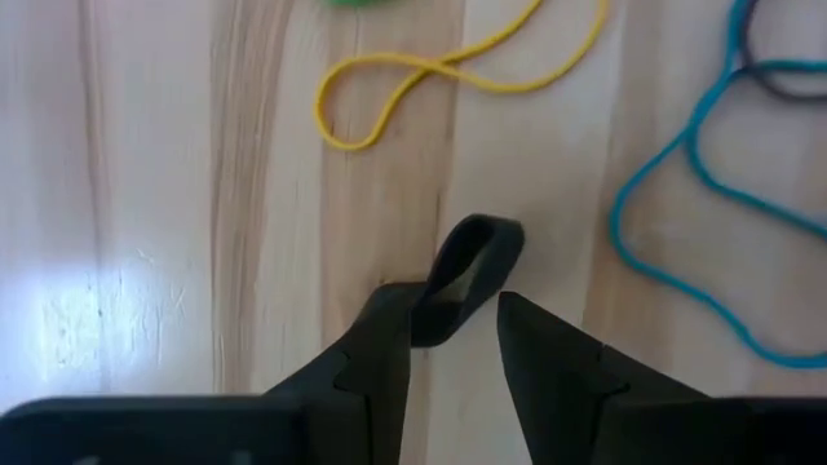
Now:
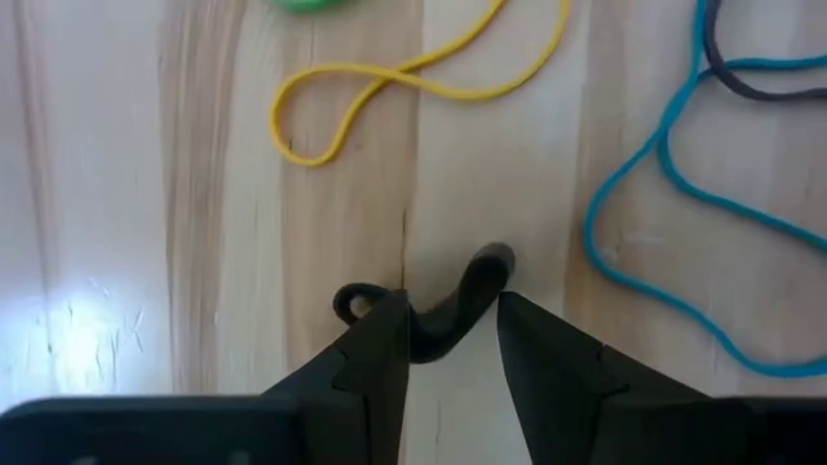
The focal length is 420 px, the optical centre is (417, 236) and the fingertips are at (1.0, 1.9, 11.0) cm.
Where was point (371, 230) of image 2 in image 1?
[406, 212]
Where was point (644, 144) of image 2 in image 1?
[673, 140]
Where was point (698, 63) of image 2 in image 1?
[731, 63]
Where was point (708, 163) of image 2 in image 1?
[736, 160]
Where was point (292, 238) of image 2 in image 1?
[330, 217]
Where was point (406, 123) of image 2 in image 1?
[444, 113]
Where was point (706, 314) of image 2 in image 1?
[724, 305]
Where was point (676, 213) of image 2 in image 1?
[701, 207]
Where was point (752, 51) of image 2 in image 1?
[784, 52]
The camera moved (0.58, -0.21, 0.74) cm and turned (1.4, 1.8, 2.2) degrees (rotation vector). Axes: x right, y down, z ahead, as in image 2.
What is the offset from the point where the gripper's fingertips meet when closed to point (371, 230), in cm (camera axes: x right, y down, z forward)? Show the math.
Same point in image 1: (406, 212)
Lens distortion: small
Without the rotation = (406, 212) rotated by (-1.4, -1.8, -2.2) degrees = (392, 223)
Disparity in x = 392 - 371 = 21 px
Pixels from centre = 392 - 417 = -25 px
Depth = (focal length * move right - pixels from centre * move ahead) / disparity = (420 * 0.58 - (-25) * 0.74) / 21 = (243.6 - (-18.5)) / 21 = 262.1 / 21 = 12.5 cm
Right of the camera = (x - centre x) * depth / focal length = (371 - 417) * 12.5 / 420 = -1.4 cm
Down from the camera = (y - centre y) * depth / focal length = (230 - 236) * 12.5 / 420 = -0.2 cm
Offset = (right, down, depth) - fingertips = (-1.4, -0.2, 12.5) - (1.0, 1.9, 11.0) = (-2.4, -2.1, 1.5) cm
Between the fingers? no
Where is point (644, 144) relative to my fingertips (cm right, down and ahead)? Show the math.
Same point in image 1: (673, 140)
Lens distortion: small
Without the rotation = (673, 140) rotated by (-1.4, -1.8, -2.2) degrees = (650, 143)
Disparity in x = 650 - 644 = 6 px, too small to triangulate
Estimated depth ~ 10.7 cm
Right of the camera = (x - centre x) * depth / focal length = (644 - 417) * 10.7 / 420 = 5.8 cm
Down from the camera = (y - centre y) * depth / focal length = (144 - 236) * 10.7 / 420 = -2.3 cm
Offset = (right, down, depth) - fingertips = (5.8, -2.3, 10.7) - (1.0, 1.9, 11.0) = (4.8, -4.2, -0.3) cm
Between the fingers? no
